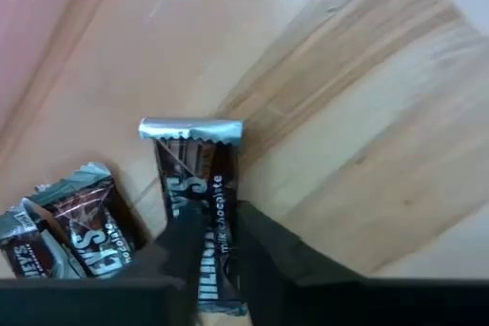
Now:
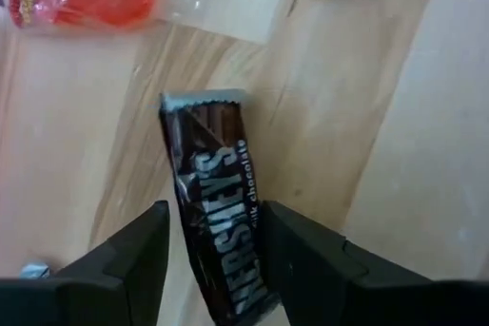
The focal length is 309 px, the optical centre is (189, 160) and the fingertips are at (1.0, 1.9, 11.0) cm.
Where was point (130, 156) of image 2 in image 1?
[258, 97]
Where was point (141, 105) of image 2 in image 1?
[300, 47]
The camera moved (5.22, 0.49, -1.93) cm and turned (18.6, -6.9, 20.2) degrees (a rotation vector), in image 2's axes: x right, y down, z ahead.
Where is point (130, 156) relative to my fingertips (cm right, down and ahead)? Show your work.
In image 1: (258, 97)
Lens distortion: small
With the camera's turn undone = (258, 97) rotated by (-18.6, 6.9, -20.2) degrees = (287, 169)
Shift in x = 287 − 130 = 157 px
Pixels from centre = 287 − 189 = 98 px
Depth = (focal length × move right − pixels from centre × move ahead) ÷ shift = (309 × 5.22 − 98 × (-1.93)) ÷ 157 = (1612.98 − (-189.14)) ÷ 157 = 1802.12 ÷ 157 = 11.5 cm
Right of the camera = (x − centre x) × depth ÷ focal length = (130 − 189) × 11.5 ÷ 309 = -2.2 cm
Down from the camera = (y − centre y) × depth ÷ focal length = (156 − 160) × 11.5 ÷ 309 = -0.1 cm
Offset = (right, down, depth) − fingertips = (-2.2, -0.1, 11.5) − (1.0, 1.9, 11.0) = (-3.2, -2.0, 0.5) cm
If I closed now, would that point be between the fingertips? maybe
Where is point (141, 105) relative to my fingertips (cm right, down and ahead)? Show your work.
In image 1: (300, 47)
Lens distortion: small
With the camera's turn undone = (300, 47) rotated by (-18.6, 6.9, -20.2) degrees = (305, 112)
Shift in x = 305 − 141 = 164 px
Pixels from centre = 305 − 189 = 116 px
Depth = (focal length × move right − pixels from centre × move ahead) ÷ shift = (309 × 5.22 − 116 × (-1.93)) ÷ 164 = (1612.98 − (-223.88)) ÷ 164 = 1836.86 ÷ 164 = 11.2 cm
Right of the camera = (x − centre x) × depth ÷ focal length = (141 − 189) × 11.2 ÷ 309 = -1.7 cm
Down from the camera = (y − centre y) × depth ÷ focal length = (105 − 160) × 11.2 ÷ 309 = -2.0 cm
Offset = (right, down, depth) − fingertips = (-1.7, -2.0, 11.2) − (1.0, 1.9, 11.0) = (-2.7, -3.9, 0.2) cm
If I closed now, would that point be between the fingertips? no
